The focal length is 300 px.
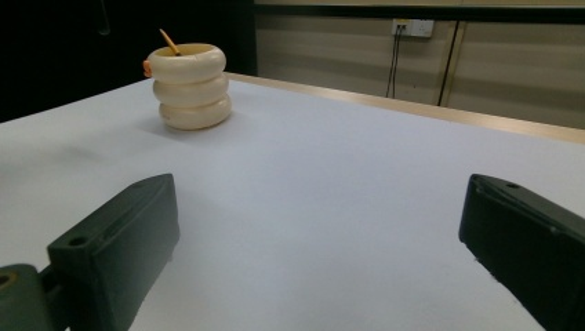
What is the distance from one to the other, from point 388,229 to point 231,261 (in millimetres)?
127

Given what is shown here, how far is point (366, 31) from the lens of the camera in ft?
4.712

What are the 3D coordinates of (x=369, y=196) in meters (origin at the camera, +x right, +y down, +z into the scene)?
(0.072, 0.028, 0.278)

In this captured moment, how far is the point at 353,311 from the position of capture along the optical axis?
7.30 inches

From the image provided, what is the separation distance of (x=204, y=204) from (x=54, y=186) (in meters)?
0.171

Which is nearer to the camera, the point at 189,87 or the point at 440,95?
the point at 189,87

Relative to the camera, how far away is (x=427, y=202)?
0.881 feet

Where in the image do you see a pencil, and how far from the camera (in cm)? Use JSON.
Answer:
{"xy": [169, 40], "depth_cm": 41.7}

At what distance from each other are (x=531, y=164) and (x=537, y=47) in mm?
1222

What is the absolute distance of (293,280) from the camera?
0.206m

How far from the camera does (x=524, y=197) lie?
0.239ft

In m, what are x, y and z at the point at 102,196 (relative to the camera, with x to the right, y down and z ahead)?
(-0.186, 0.030, 0.294)

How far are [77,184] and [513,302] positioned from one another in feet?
1.287

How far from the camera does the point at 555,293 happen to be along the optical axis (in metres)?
0.064

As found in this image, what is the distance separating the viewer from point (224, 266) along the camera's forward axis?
218mm

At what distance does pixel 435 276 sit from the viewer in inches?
8.02

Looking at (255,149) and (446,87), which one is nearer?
(255,149)

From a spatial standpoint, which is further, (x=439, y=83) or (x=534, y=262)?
(x=439, y=83)
